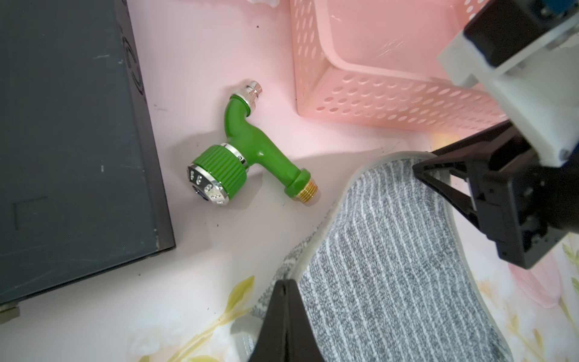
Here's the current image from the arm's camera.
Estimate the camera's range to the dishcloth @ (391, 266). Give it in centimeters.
About 19.2 cm.
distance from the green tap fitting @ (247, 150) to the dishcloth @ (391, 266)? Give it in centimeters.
Approximately 16.7 cm.
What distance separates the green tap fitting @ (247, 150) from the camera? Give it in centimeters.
The camera is 16.2 cm from the green tap fitting @ (247, 150).
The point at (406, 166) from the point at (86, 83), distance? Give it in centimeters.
It comes to 26.1 cm.
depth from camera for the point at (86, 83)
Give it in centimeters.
Somewhere near 12.3 cm.
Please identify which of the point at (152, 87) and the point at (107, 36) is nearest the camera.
The point at (107, 36), it seems.
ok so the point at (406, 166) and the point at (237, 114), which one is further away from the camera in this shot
The point at (406, 166) is further.
